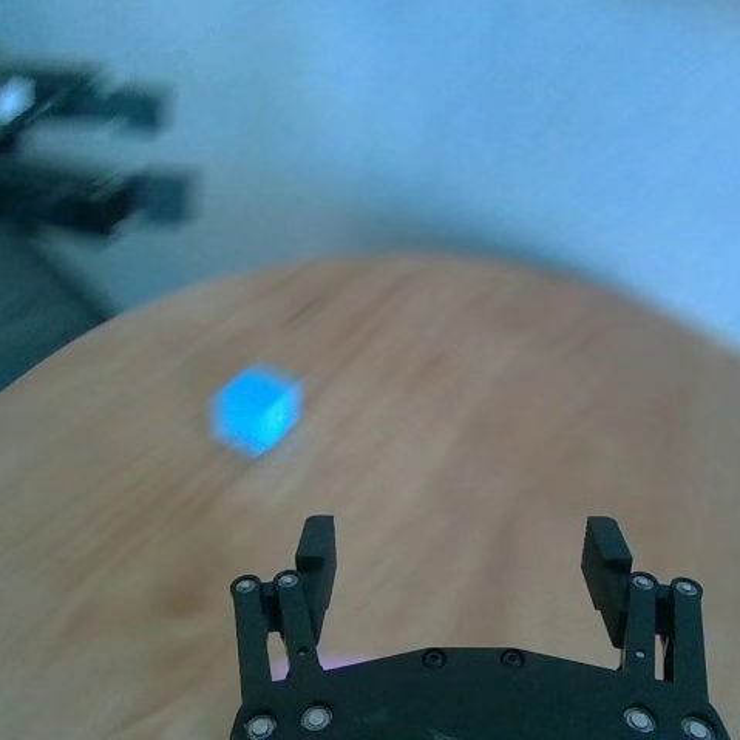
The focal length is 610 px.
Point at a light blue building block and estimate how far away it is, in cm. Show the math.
Location: (254, 411)
Edges: (236, 447), (274, 371)
Size in the image = √((274 − 236)² + (447 − 371)²) = 85 px
Actual size ≈ 4.8 cm
Depth = focal length × actual size / size in the image = 610 × 4.8 / 85 = 34.4 cm
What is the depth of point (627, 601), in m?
0.14
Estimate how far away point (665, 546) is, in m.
0.33
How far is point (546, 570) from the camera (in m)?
0.31
